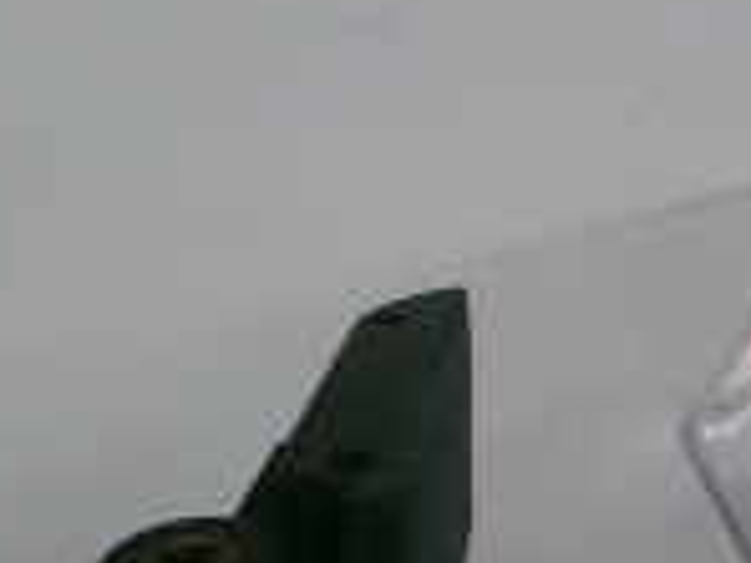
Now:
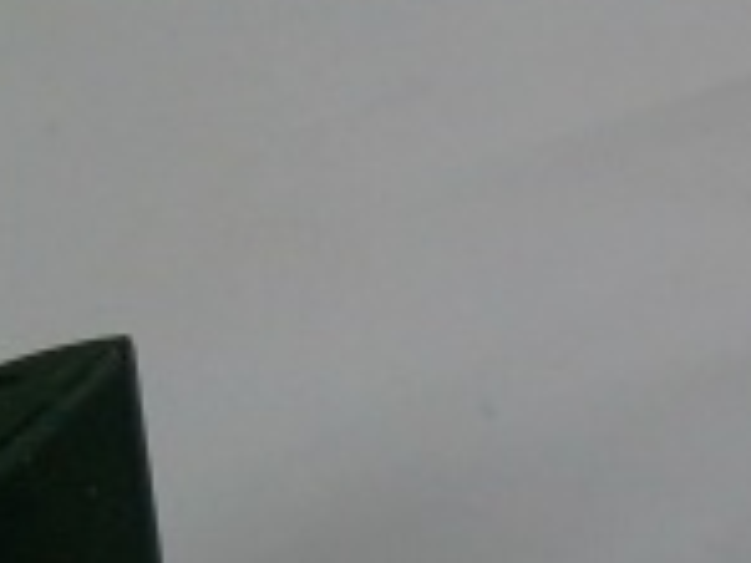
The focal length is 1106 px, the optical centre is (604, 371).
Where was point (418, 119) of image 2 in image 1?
[207, 261]
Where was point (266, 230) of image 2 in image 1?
[13, 392]
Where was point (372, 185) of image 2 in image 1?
[142, 341]
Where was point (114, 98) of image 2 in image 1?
out of view
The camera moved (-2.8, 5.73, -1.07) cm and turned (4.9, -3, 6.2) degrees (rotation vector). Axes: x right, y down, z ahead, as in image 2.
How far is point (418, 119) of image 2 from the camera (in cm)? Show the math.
Match in image 1: (207, 261)
Lens distortion: small
With the camera's turn undone = (207, 261) rotated by (-4.9, 3, -6.2) degrees = (268, 396)
Shift in y = 396 - 119 = 277 px
Pixels from centre = 396 - 371 = 25 px
Depth = (focal length * move down - pixels from centre * move ahead) / shift = (1106 * 5.73 - 25 * (-1.07)) / 277 = (6337.38 - (-26.75)) / 277 = 6364.13 / 277 = 23.0 cm
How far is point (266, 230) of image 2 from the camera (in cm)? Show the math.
Match in image 1: (13, 392)
Lens distortion: small
With the camera's turn undone = (13, 392) rotated by (-4.9, 3, -6.2) degrees = (92, 545)
Shift in y = 545 - 230 = 315 px
Pixels from centre = 545 - 371 = 174 px
Depth = (focal length * move down - pixels from centre * move ahead) / shift = (1106 * 5.73 - 174 * (-1.07)) / 315 = (6337.38 - (-186.18)) / 315 = 6523.56 / 315 = 20.7 cm
